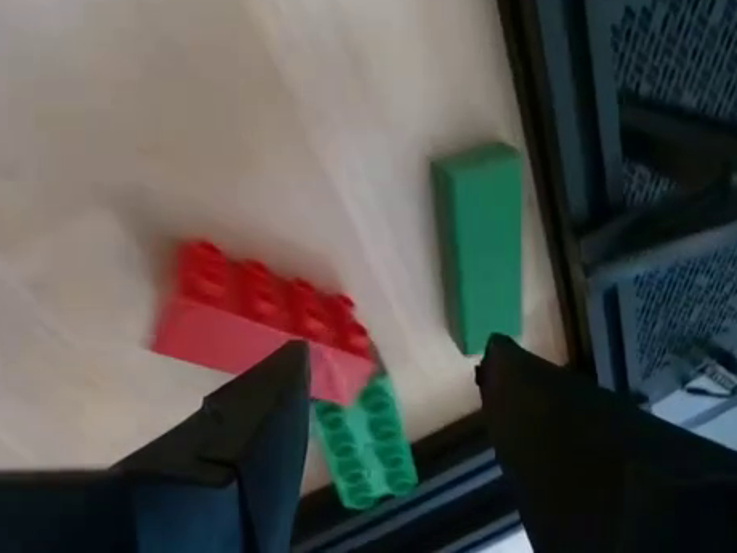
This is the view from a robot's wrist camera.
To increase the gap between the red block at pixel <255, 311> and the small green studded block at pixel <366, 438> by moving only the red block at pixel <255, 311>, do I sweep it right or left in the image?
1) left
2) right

1)

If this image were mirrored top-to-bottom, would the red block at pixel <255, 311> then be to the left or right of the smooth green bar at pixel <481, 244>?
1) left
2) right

1)

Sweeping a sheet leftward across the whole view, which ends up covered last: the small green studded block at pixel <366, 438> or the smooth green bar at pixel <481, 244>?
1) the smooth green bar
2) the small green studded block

2)

